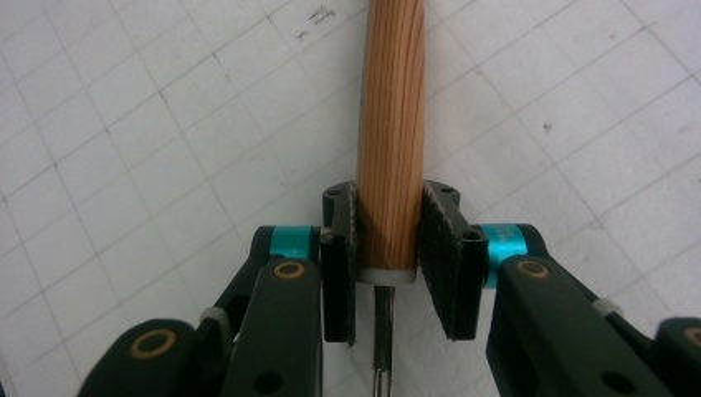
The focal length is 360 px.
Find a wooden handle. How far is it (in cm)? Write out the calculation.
Location: (391, 148)
Opposite edges: (360, 141), (423, 142)
Size in pixels = sqrt((423 - 360)^2 + (142 - 141)^2) = 63 px
True size ≈ 1.6 cm
Depth = focal length * true size / size in pixels = 360 * 1.6 / 63 = 9.1 cm
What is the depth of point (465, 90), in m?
0.114
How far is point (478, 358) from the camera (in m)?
0.103
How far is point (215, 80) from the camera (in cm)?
12.7
